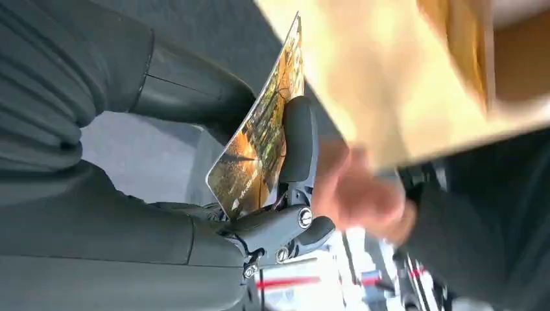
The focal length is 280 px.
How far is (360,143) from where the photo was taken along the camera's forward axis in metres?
0.45

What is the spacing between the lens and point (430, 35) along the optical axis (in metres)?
0.28

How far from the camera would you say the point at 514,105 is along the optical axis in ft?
0.48

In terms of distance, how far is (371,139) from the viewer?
0.44 metres

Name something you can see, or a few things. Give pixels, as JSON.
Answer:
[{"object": "card", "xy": [259, 129]}]

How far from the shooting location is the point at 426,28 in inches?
10.71
